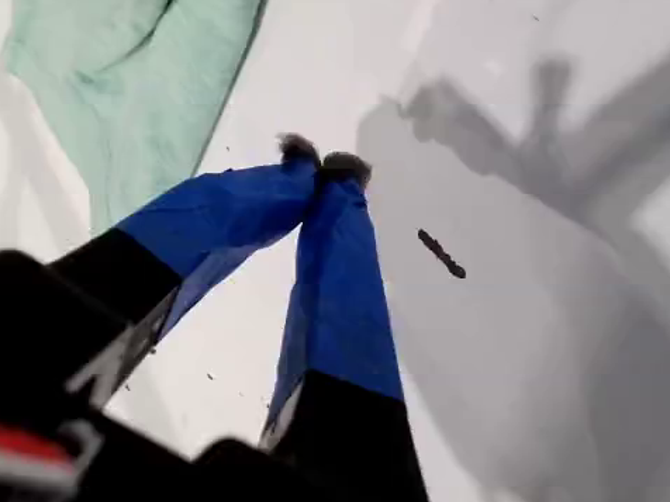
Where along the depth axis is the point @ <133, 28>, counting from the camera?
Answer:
28.1 centimetres
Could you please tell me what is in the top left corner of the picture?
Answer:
It is a piece of pale green material that looks like cloth.
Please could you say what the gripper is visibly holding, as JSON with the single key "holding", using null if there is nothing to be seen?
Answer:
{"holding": null}
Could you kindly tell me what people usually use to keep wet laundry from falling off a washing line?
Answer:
Clothes pegs.
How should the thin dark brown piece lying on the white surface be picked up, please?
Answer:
Gently, pinching across its narrow width.
